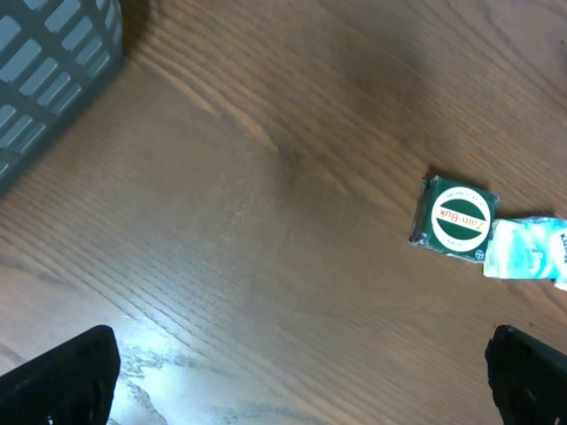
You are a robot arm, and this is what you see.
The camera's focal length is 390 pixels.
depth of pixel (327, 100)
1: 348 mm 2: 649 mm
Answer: 1: 348 mm
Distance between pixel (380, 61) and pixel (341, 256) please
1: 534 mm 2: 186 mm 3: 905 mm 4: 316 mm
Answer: 2: 186 mm
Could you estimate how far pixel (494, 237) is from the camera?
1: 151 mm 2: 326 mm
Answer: 2: 326 mm
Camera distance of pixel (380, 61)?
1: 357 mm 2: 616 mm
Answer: 1: 357 mm
